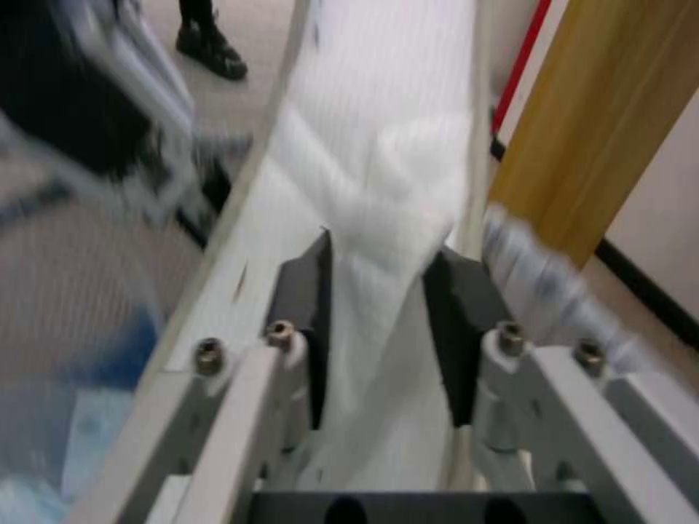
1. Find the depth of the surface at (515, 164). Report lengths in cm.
Estimated at 57.4 centimeters.
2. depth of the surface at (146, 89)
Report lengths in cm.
13.8 centimeters.
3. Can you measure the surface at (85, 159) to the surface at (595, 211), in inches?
roughly 34.0 inches
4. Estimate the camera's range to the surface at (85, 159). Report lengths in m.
Maybe 0.144 meters.
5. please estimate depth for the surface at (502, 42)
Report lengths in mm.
The surface at (502, 42) sits about 1536 millimeters away.
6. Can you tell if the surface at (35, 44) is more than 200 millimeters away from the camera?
no
